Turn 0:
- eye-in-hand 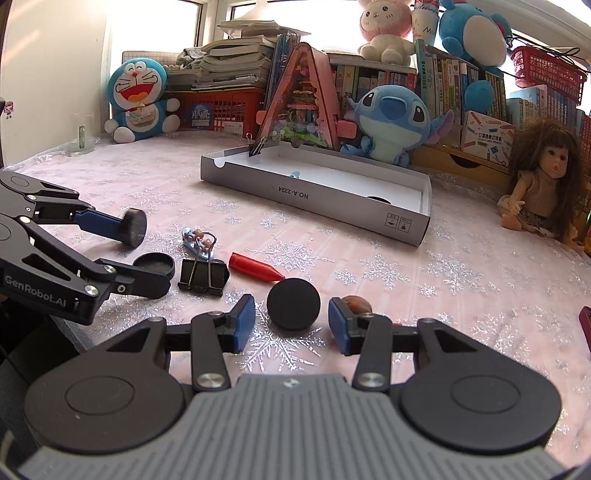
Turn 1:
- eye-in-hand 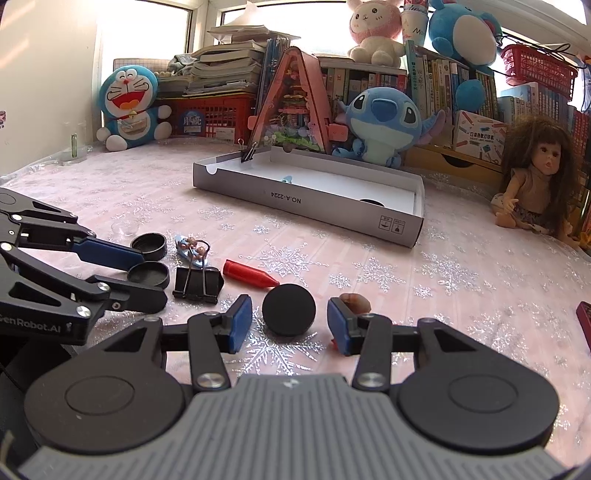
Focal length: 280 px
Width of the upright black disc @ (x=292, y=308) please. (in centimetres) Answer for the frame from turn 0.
Maybe 3.0cm.

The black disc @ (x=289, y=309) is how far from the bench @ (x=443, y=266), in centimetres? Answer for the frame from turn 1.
~17.8cm

